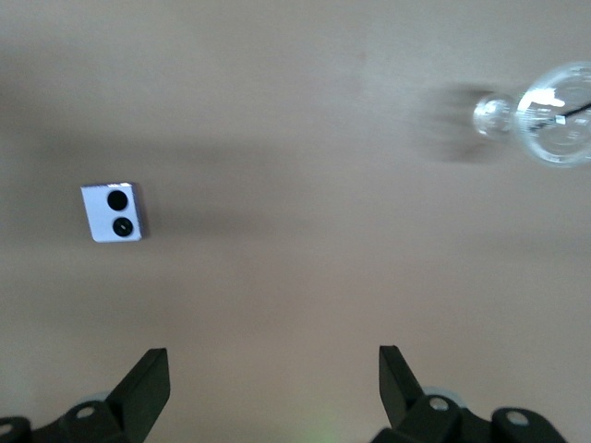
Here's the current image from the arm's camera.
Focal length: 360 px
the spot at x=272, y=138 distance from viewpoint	0.49 meters
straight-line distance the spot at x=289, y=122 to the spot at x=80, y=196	0.33 meters
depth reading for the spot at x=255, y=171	0.51 meters
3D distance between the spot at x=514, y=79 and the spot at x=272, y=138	0.33 meters
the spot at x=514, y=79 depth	0.46 meters
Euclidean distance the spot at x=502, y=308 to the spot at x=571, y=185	0.21 meters
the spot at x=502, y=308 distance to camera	0.56 meters
